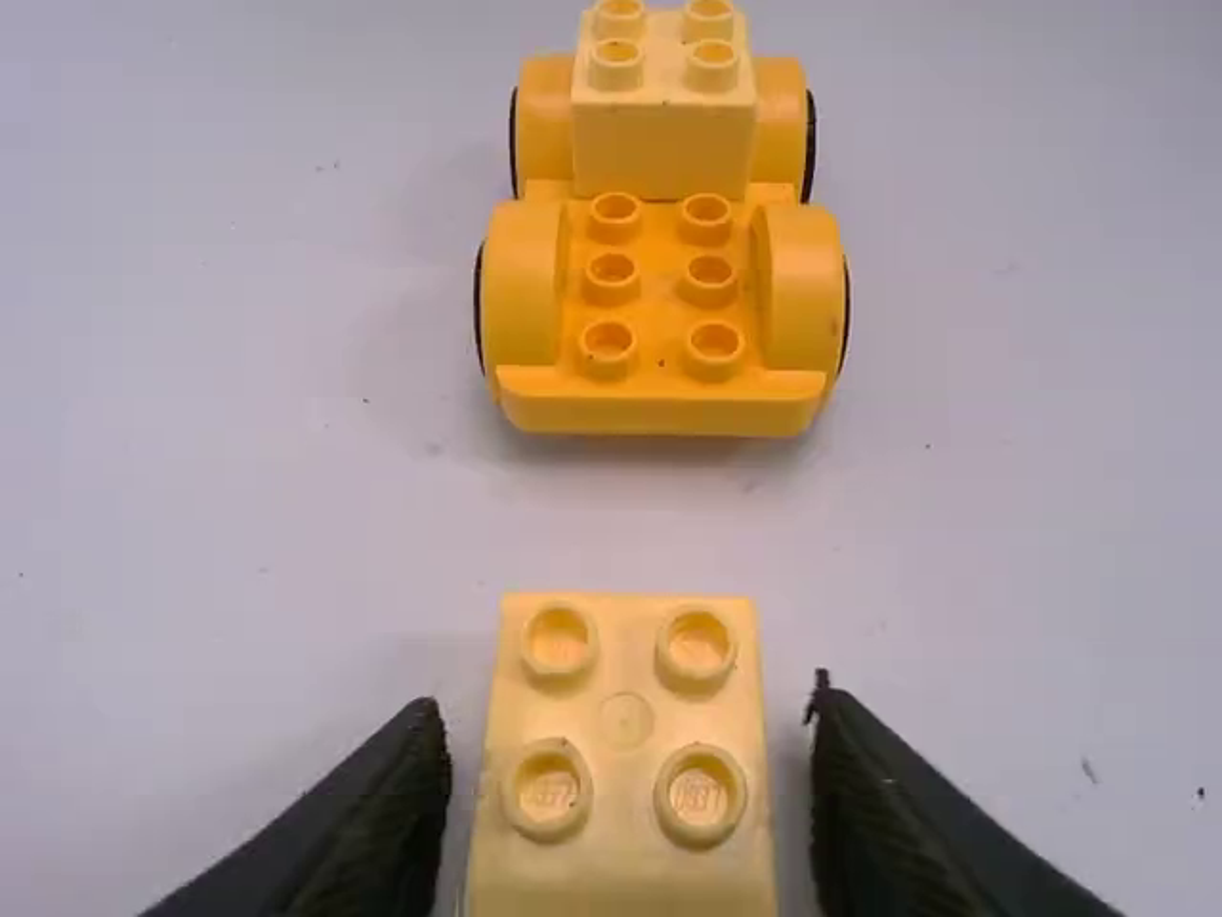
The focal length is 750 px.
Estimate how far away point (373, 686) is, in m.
0.107
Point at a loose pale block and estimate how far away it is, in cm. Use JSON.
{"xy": [625, 763], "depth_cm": 8.2}
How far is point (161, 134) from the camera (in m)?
0.184
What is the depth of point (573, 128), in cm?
12.8
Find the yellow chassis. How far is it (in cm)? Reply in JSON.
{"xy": [661, 304], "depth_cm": 12.0}
